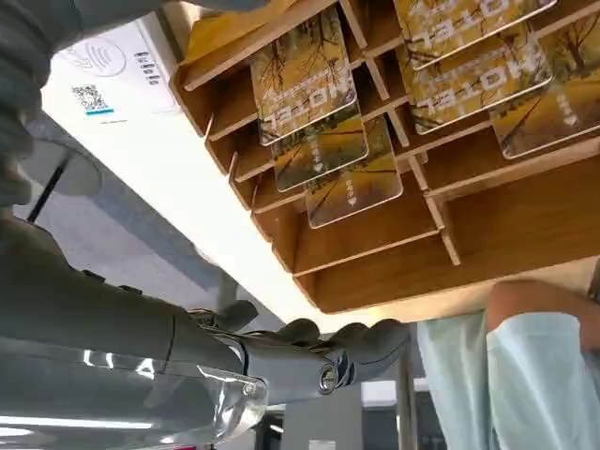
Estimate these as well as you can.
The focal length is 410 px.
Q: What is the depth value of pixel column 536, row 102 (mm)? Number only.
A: 175
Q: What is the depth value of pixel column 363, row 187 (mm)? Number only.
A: 213
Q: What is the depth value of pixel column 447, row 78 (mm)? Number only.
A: 178
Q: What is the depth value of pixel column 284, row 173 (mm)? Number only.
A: 220
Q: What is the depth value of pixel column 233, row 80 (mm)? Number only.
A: 245
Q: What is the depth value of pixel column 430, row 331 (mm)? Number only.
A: 598
